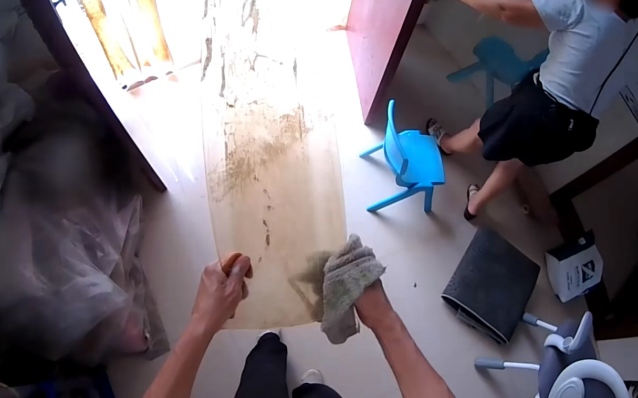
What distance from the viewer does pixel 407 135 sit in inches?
58.63

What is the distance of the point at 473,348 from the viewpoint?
55.39 inches

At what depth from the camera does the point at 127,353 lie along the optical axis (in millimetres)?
1143

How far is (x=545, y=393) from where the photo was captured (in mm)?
908

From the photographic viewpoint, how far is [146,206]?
1.44 meters

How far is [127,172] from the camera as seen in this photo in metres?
1.39

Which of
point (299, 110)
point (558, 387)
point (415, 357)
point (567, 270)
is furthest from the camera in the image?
point (567, 270)

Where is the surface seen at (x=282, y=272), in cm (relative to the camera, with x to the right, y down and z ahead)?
(-5.1, 10.2, 43.9)

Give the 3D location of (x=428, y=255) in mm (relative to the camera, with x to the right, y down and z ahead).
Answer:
(554, 275, 1554)

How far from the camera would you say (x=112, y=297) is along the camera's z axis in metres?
1.00

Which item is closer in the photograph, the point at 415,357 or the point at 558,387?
the point at 415,357

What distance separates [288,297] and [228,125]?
252mm

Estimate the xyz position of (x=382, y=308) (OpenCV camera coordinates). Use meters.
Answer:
(0.088, 0.151, 0.425)

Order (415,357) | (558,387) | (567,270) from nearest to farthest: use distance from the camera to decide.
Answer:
(415,357) → (558,387) → (567,270)

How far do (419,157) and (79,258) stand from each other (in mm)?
1494

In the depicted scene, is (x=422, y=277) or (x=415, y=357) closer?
(x=415, y=357)

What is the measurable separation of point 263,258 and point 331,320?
0.13 metres

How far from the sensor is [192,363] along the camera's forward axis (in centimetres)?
34.4

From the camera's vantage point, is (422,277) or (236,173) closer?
(236,173)

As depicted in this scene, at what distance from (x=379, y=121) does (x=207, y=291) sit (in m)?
1.52

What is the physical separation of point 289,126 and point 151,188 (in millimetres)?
1250

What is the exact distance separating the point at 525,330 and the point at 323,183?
154.0cm

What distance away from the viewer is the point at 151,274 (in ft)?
4.48
